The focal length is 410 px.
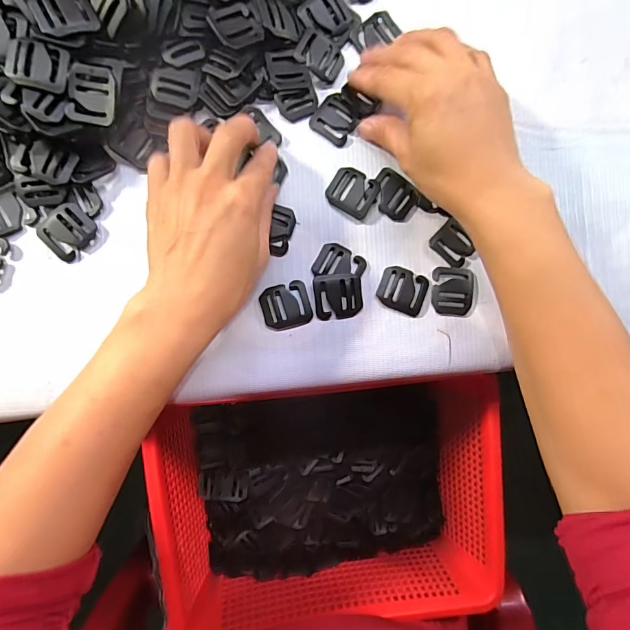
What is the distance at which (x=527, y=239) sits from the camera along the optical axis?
0.245 metres

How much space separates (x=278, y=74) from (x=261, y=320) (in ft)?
0.580

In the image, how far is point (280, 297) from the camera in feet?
0.971

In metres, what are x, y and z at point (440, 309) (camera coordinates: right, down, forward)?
(0.093, -0.002, 0.306)

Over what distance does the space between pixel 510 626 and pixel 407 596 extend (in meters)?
0.147

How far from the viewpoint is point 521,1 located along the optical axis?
35.5 cm

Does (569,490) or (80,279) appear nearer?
(569,490)

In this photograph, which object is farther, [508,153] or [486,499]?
[486,499]

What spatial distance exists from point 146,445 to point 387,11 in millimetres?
384

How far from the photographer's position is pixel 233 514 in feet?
1.276

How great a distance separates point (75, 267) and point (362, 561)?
15.16 inches

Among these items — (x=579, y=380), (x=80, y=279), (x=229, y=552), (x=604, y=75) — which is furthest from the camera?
(x=229, y=552)

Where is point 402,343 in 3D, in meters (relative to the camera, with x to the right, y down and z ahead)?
(0.065, 0.023, 0.302)

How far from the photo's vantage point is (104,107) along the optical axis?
0.280 metres

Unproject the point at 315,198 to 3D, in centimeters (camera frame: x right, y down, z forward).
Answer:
(0.0, -8.3, 31.3)

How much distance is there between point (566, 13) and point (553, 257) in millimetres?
238

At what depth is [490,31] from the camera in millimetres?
350

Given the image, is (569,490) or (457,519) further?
(457,519)

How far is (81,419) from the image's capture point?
213 mm

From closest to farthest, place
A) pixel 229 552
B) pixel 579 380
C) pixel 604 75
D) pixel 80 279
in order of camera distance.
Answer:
pixel 579 380 < pixel 80 279 < pixel 604 75 < pixel 229 552

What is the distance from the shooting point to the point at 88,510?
0.219m

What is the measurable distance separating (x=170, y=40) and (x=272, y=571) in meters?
0.457

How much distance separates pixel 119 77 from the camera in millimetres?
289
